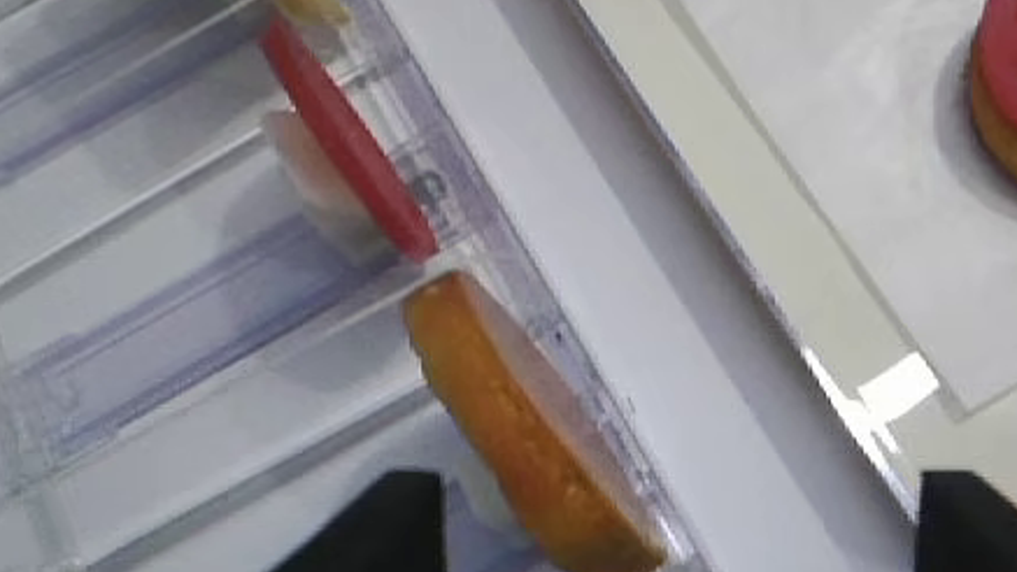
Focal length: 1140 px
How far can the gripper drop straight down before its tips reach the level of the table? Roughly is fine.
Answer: 22 cm.
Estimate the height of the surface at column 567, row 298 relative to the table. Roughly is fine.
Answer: 0 cm.
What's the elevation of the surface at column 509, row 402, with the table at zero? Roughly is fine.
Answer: 10 cm.
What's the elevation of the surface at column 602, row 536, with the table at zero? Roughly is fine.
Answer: 8 cm.
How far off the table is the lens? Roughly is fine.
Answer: 34 cm.
